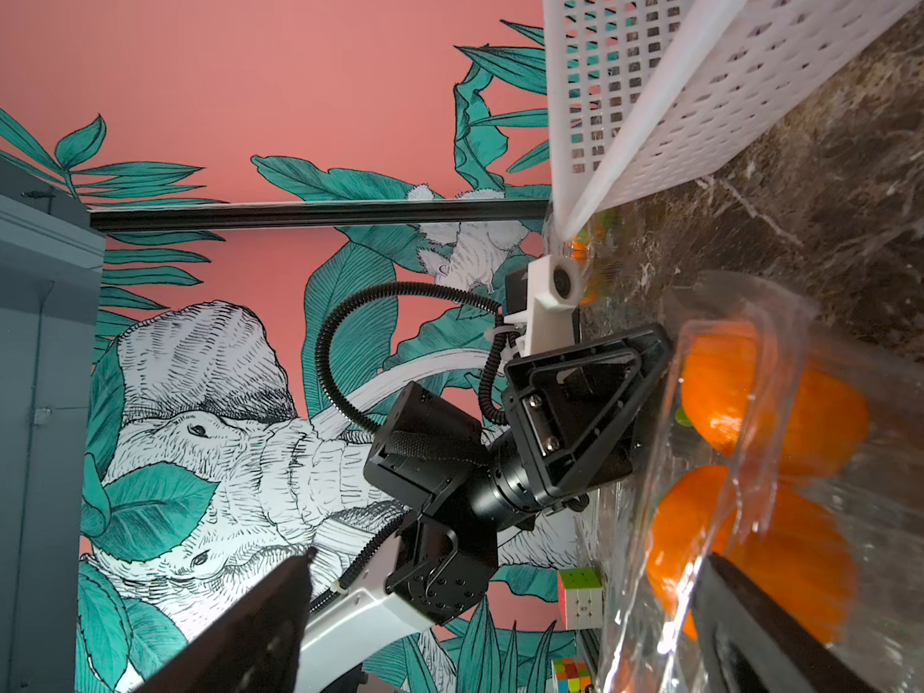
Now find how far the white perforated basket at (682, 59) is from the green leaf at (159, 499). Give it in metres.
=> 1.031 metres.
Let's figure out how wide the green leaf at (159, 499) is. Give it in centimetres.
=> 17.6 centimetres.
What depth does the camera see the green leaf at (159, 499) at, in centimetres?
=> 77.5 centimetres.
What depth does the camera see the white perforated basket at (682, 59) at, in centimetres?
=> 10.9 centimetres.
